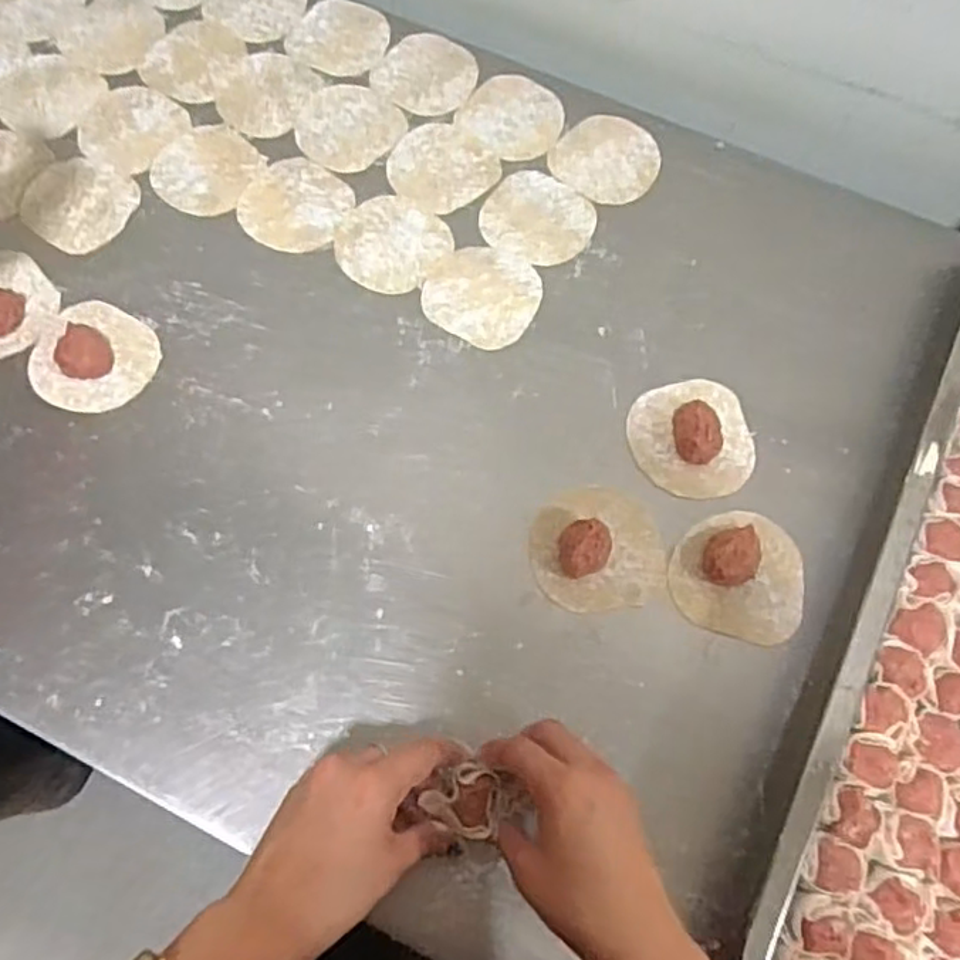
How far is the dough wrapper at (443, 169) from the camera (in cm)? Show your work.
Endpoints: (400, 139), (484, 194)
Actual span ~ 7.8 cm
Span in the image = sqrt((484 - 400)**2 + (194 - 139)**2) = 100 px
Focal length ~ 820 px
Depth = focal length * actual span / span in the image = 820 * 7.8 / 100 = 64.0 cm
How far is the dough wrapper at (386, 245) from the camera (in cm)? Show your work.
Endpoints: (343, 222), (432, 267)
Actual span ~ 7.4 cm
Span in the image = sqrt((432 - 343)**2 + (267 - 222)**2) = 100 px
Depth = focal length * actual span / span in the image = 820 * 7.4 / 100 = 60.7 cm
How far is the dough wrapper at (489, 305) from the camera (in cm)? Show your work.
Endpoints: (429, 272), (531, 323)
Actual span ~ 8.2 cm
Span in the image = sqrt((531 - 429)**2 + (323 - 272)**2) = 114 px
Depth = focal length * actual span / span in the image = 820 * 8.2 / 114 = 59.0 cm
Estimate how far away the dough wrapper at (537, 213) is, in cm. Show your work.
Endpoints: (486, 197), (590, 242)
Actual span ~ 8.5 cm
Span in the image = sqrt((590 - 486)**2 + (242 - 197)**2) = 113 px
Depth = focal length * actual span / span in the image = 820 * 8.5 / 113 = 61.7 cm
